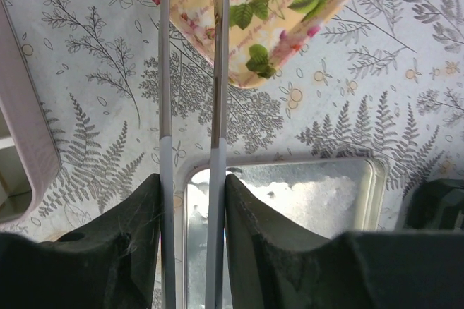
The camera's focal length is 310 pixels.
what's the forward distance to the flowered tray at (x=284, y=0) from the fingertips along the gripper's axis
14.4 cm
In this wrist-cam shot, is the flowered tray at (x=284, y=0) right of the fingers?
Yes
